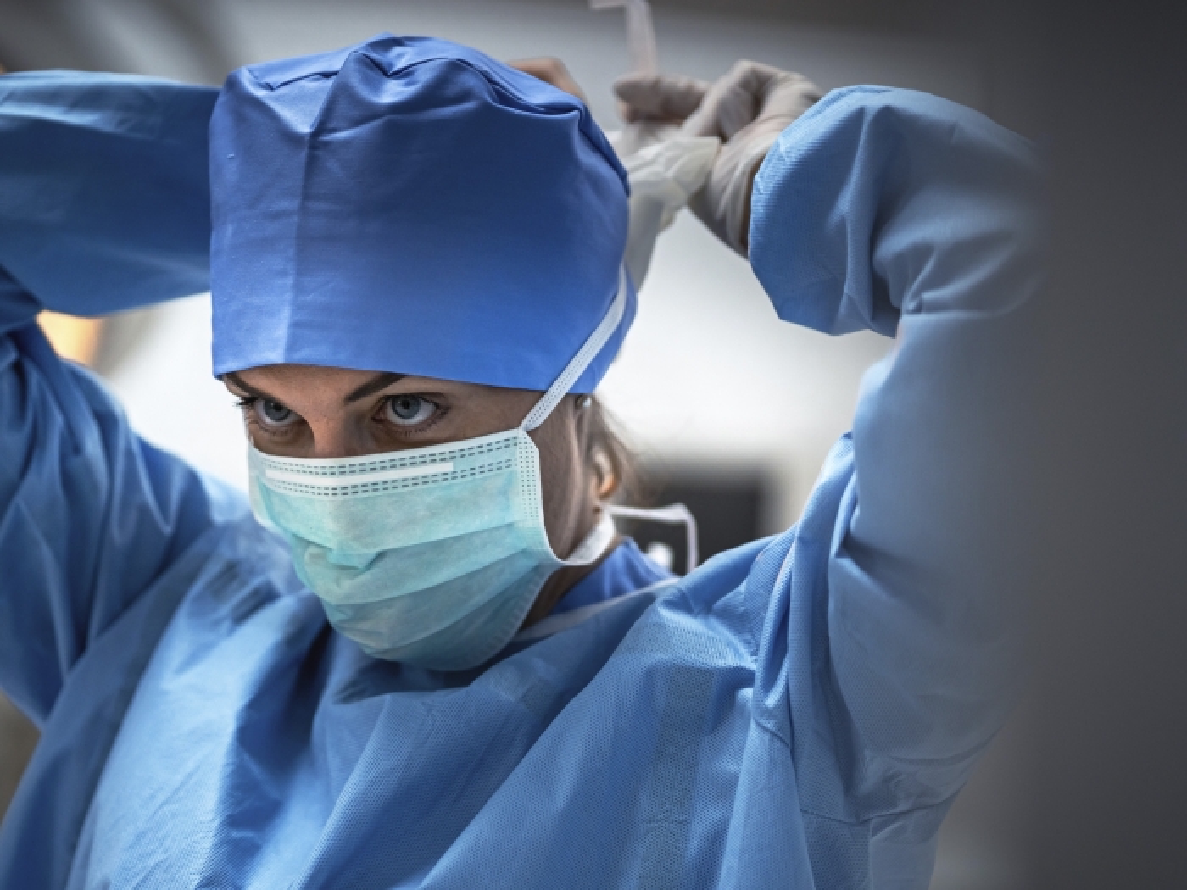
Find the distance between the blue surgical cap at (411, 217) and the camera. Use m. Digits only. 0.74
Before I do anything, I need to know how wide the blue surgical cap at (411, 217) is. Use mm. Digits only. 207
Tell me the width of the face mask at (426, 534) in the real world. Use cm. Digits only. 16
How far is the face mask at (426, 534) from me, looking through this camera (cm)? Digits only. 76
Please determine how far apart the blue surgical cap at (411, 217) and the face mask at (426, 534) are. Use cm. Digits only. 16
